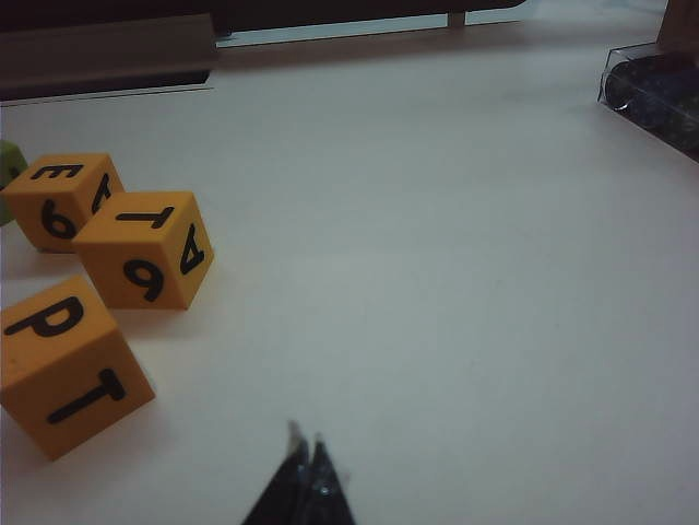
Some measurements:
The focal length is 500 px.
The lateral shift required before the jaws line up with the yellow cube at (144, 251) is 10.7 centimetres to the left.
The gripper's remaining advance to be level with the yellow cube at (144, 251) is 16.4 centimetres.
Measured left/right from the fingertips, the orange block at (73, 377) sits 11.2 centimetres to the left.
Relative to the end effector, the lime-green block at (13, 163) falls on the left.
Along where the gripper points, the separation between its tips and the orange block at (73, 377) is 8.9 centimetres.
